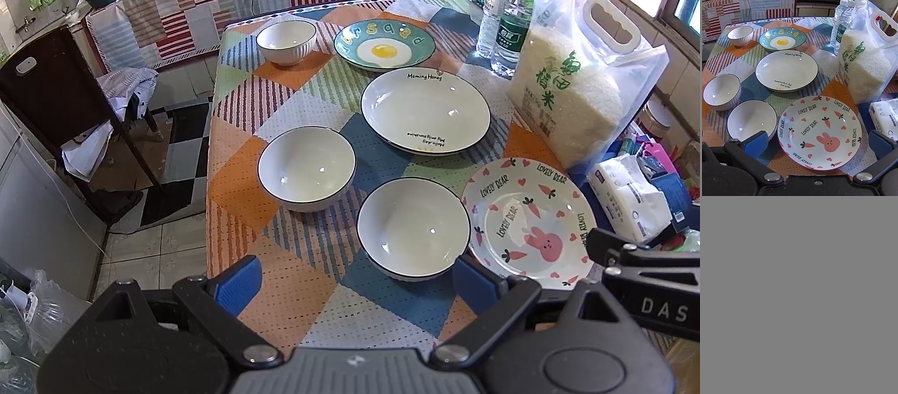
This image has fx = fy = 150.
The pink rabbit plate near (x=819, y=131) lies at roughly thirty-seven centimetres from the camera.
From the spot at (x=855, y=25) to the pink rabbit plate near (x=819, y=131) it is thirty centimetres.
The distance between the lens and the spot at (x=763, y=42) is sixty-two centimetres.
